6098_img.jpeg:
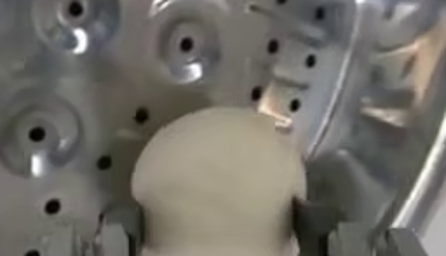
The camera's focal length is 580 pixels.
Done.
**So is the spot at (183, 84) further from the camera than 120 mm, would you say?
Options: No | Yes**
Yes

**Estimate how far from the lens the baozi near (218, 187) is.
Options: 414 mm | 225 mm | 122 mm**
225 mm

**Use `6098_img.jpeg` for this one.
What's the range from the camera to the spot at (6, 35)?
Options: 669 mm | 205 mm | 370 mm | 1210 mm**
205 mm

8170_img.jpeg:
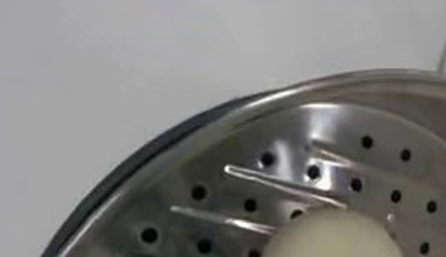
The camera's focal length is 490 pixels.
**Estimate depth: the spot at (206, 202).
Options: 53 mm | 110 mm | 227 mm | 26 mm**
227 mm

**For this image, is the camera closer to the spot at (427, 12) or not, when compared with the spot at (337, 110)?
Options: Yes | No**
No

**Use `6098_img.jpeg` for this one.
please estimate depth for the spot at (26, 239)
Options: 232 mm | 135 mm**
232 mm

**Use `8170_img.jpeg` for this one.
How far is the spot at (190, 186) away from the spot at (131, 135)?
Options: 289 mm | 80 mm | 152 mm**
152 mm

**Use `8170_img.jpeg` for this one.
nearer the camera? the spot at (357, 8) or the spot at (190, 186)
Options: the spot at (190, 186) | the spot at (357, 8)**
the spot at (190, 186)

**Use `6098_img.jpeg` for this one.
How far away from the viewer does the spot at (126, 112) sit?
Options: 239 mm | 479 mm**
239 mm

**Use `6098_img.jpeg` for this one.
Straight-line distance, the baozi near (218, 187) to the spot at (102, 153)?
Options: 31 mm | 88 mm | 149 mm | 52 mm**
52 mm

